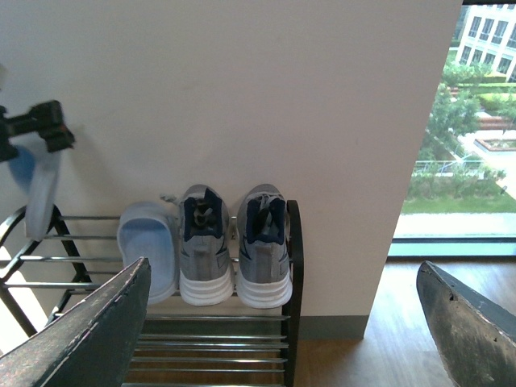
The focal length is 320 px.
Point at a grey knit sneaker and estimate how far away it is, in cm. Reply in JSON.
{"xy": [206, 281], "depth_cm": 51.1}
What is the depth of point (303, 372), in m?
0.902
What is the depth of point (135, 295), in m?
0.087
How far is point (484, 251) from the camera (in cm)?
130.3
